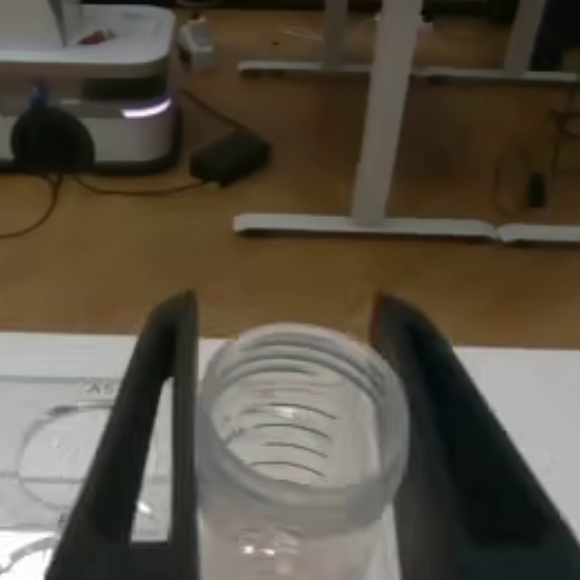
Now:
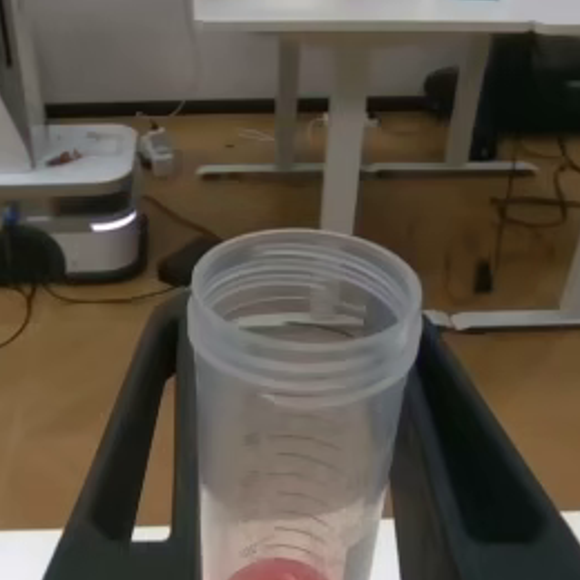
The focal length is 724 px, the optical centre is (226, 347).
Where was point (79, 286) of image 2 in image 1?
[107, 177]
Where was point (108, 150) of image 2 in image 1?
[144, 31]
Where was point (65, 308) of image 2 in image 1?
[92, 199]
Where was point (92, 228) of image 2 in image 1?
[124, 114]
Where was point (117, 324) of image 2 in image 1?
[144, 217]
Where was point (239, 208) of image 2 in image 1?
[280, 108]
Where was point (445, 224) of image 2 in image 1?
[497, 134]
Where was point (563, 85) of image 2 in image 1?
out of view
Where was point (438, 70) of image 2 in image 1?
out of view
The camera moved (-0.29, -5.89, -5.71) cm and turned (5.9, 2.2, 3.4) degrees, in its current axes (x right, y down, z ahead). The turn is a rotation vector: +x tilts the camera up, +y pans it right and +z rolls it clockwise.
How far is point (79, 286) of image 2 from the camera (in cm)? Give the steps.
Same point in image 1: (107, 177)
Lens distortion: small
Without the rotation = (107, 177) rotated by (-5.9, -2.2, -3.4) degrees = (73, 261)
Parallax in y = 261 - 286 = -25 px
Pixels from centre = 261 - 347 = -86 px
Depth = (focal length * move down - pixels from centre * move ahead) / parallax = (724 * (-5.89) - (-86) * (-5.71)) / (-25) = (-4264.36 - 491.06) / (-25) = -4755.42 / (-25) = 190.2 cm
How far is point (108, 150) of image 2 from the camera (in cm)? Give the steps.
Same point in image 1: (144, 31)
Lens distortion: small
Without the rotation = (144, 31) rotated by (-5.9, -2.2, -3.4) degrees = (103, 121)
Parallax in y = 121 - 150 = -29 px
Pixels from centre = 121 - 347 = -226 px
Depth = (focal length * move down - pixels from centre * move ahead) / parallax = (724 * (-5.89) - (-226) * (-5.71)) / (-29) = (-4264.36 - 1290.46) / (-29) = -5554.82 / (-29) = 191.5 cm
